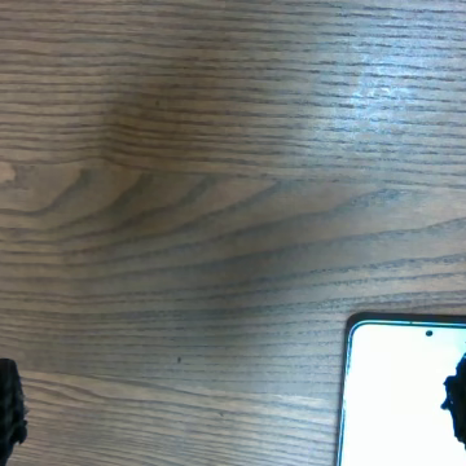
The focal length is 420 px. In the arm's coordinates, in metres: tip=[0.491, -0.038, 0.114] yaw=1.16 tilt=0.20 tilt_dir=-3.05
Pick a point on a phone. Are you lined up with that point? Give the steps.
Phone: at (404, 348)
Where the gripper would land: (248, 237)
Offset right in the picture ≈ 0.080 m
Offset up in the picture ≈ -0.055 m
Picture right, in the arm's axes = (cos(yaw), sin(yaw)) = (cos(1.16), sin(1.16)) = (0.399, 0.917)
Picture up, in the arm's axes = (-sin(yaw), cos(yaw)) = (-0.917, 0.399)
Move = offset right × picture right + offset up × picture up = 0.080 × (0.399, 0.917) + (-0.055) × (-0.917, 0.399) = (0.082, 0.051) m
New position = tip + move = (0.491, -0.038) + (0.082, 0.051) = (0.573, 0.013) m
Distance to move = √(0.082² + 0.051²) = 0.097 m
Lined up (within 0.02 m)? 0.097 ≥ 0.02, so no
